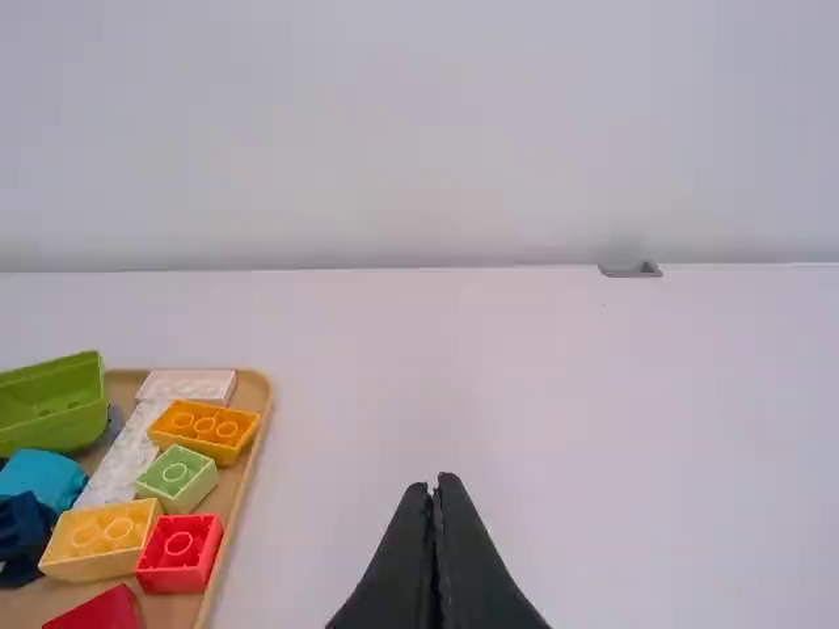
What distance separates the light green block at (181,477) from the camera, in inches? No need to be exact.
12

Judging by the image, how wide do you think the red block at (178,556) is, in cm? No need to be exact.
3

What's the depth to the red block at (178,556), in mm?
255

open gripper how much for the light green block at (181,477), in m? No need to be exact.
0.04

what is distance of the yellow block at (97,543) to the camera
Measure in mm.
261

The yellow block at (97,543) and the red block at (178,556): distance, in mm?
45

